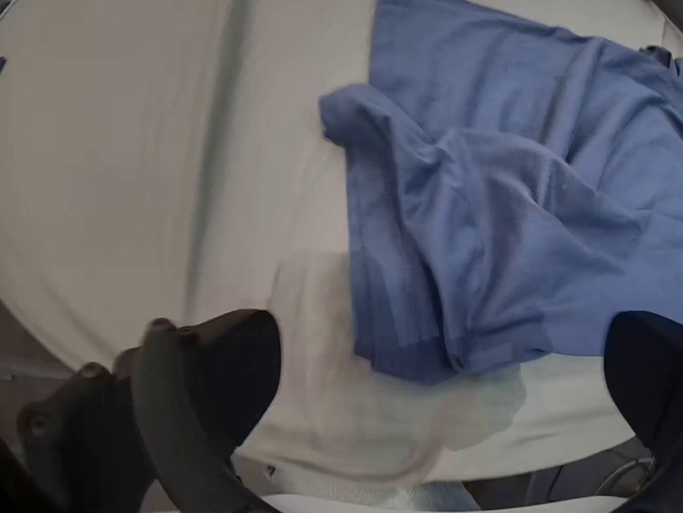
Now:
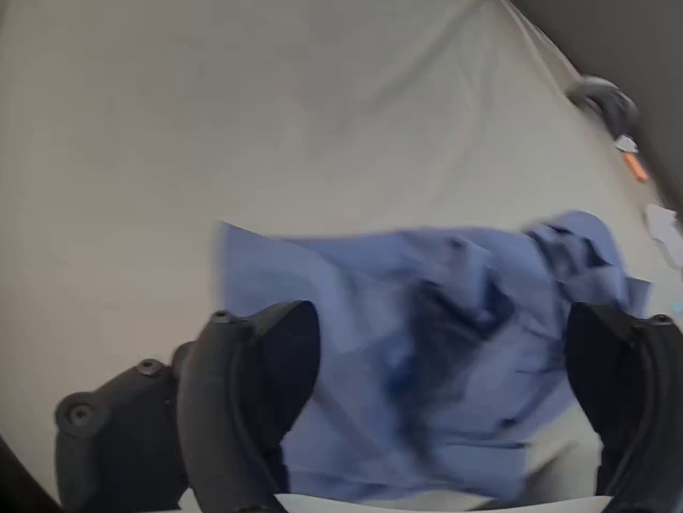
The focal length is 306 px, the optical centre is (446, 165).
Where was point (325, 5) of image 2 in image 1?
[582, 12]
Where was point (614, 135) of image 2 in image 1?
out of view
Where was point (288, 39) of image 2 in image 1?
[577, 33]
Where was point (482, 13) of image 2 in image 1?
[668, 38]
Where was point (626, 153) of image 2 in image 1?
out of view
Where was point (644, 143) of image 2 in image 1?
out of view
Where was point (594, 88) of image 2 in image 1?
out of view
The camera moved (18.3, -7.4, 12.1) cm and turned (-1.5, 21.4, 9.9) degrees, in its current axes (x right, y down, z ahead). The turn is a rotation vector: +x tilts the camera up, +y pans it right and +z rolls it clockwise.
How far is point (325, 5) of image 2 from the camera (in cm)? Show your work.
Match in image 1: (582, 12)
Lens distortion: too large to triangulate
Depth ≈ 38.5 cm
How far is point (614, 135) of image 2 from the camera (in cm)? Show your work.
Match in image 1: out of view, so can't triangulate
Depth ≈ 67.7 cm
